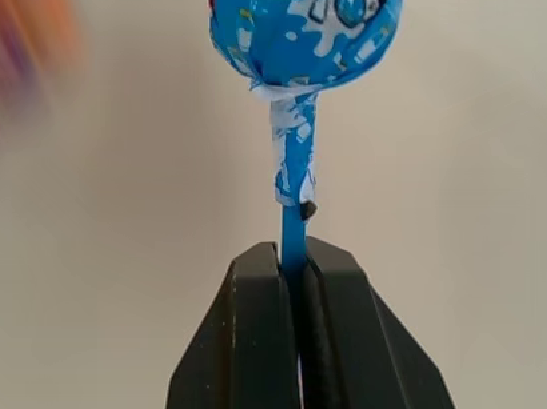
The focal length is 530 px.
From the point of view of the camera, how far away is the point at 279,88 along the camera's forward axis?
0.275ft

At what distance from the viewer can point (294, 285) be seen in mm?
83

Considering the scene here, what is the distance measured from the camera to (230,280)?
0.079m

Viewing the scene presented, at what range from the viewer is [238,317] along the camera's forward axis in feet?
0.228

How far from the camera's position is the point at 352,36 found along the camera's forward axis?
0.081m

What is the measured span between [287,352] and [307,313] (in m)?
0.010

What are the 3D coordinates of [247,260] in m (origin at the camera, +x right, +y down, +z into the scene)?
(-0.004, 0.009, 0.084)

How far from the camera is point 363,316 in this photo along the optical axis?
0.070m

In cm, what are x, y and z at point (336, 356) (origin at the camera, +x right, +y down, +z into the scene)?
(0.8, 1.9, 6.4)

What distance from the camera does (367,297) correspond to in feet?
0.239

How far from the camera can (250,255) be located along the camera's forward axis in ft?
0.283

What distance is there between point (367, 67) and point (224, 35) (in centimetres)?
2.3

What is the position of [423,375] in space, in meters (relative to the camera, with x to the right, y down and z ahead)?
(0.019, 0.021, 0.065)

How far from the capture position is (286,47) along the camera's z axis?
8.1cm

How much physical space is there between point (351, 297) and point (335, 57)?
0.121 ft
